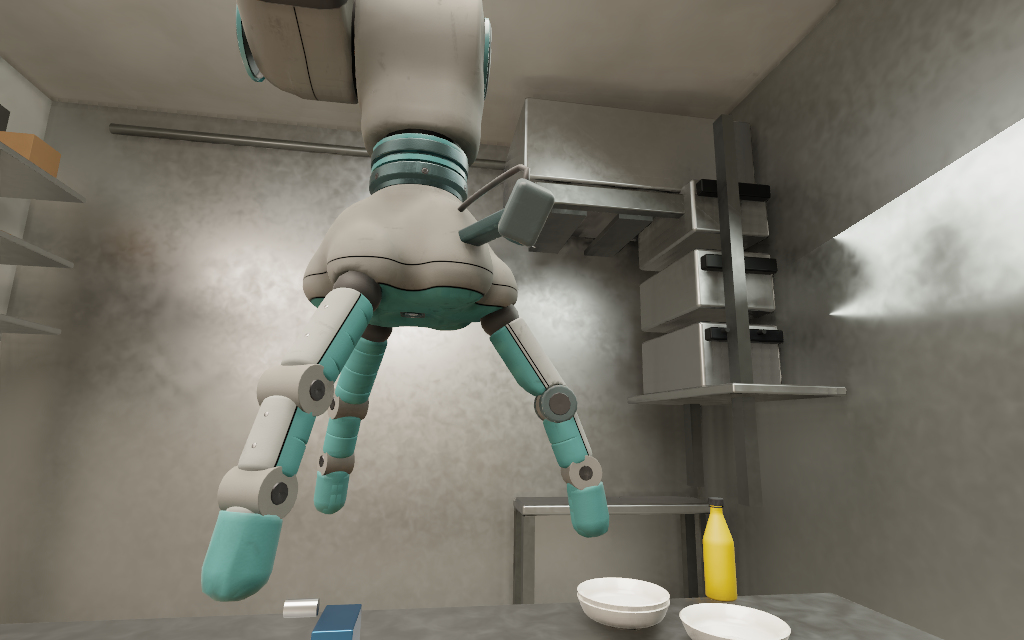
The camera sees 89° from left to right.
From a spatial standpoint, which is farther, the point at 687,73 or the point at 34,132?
the point at 34,132

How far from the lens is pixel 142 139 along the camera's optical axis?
306.4 centimetres

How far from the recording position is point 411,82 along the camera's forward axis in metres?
0.303

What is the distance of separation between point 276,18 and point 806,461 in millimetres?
2591

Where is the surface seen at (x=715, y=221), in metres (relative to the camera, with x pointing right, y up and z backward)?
(0.996, 0.482, -2.546)

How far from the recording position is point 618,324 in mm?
3321

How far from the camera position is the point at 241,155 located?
10.303 feet

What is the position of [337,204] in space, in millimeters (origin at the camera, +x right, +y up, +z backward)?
(-1066, 706, -3177)

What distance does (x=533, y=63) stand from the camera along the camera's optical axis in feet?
8.681

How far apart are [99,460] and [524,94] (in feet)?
9.791

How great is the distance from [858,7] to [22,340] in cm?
429.5

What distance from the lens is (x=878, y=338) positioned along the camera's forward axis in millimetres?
1958

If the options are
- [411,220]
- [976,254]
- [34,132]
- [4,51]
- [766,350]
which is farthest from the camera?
[34,132]

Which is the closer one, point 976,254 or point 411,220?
point 411,220

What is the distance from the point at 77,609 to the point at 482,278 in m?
3.458

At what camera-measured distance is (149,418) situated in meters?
2.784

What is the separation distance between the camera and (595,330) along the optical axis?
10.788 ft

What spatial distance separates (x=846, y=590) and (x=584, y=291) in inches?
77.97

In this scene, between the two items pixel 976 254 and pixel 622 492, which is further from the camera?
pixel 622 492

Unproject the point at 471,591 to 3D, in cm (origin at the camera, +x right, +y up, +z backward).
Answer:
(-22.4, -150.1, -287.6)

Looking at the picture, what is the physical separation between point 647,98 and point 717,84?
365 mm

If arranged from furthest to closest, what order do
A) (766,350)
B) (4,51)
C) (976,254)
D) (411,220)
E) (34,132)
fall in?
1. (34,132)
2. (4,51)
3. (766,350)
4. (976,254)
5. (411,220)

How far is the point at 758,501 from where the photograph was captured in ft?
7.081
